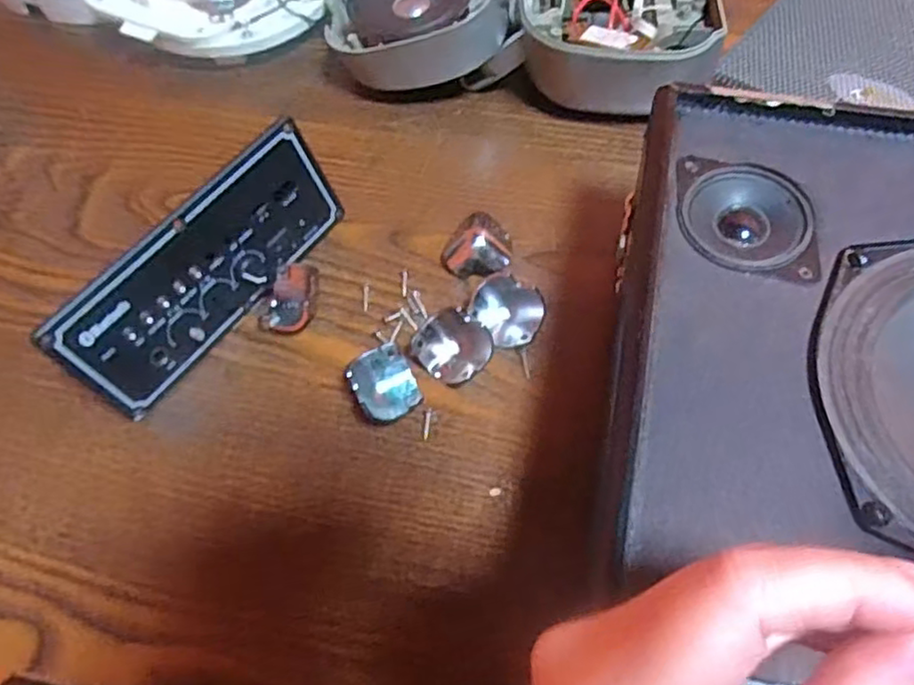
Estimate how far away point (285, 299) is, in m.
0.330
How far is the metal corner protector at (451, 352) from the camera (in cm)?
32.0
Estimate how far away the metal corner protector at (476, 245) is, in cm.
35.3
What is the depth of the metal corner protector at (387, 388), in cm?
31.2
